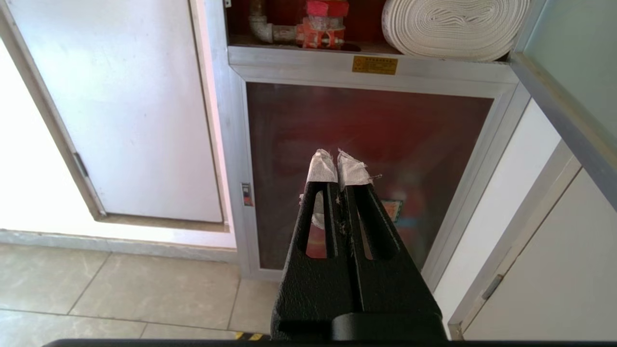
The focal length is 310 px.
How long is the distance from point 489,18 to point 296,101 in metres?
0.42

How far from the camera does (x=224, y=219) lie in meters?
1.30

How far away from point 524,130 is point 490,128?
6.5 centimetres

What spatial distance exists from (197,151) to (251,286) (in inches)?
24.05

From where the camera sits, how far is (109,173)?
118.0 cm

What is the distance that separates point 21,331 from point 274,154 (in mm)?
1185

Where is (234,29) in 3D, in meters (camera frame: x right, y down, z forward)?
(-0.171, -0.337, 0.698)

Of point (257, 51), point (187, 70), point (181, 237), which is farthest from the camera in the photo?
point (181, 237)

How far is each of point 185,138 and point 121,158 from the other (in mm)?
282

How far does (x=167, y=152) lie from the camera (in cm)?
109.8

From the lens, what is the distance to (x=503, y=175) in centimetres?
74.6

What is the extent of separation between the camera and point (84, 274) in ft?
4.30

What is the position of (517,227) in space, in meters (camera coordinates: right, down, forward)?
(0.481, 0.113, 0.711)

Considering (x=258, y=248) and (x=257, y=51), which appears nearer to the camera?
(x=257, y=51)

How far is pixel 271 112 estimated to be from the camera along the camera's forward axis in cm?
73.1

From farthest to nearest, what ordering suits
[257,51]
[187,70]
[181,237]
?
1. [181,237]
2. [187,70]
3. [257,51]

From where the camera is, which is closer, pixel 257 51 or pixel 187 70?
pixel 257 51

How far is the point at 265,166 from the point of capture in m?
0.83

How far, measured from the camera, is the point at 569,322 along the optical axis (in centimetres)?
59.7

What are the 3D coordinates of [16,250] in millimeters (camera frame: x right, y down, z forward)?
(-1318, 325, 1386)

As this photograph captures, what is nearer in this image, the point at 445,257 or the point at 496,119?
the point at 496,119

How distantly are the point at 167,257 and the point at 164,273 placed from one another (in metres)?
0.08

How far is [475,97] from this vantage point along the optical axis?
673 mm
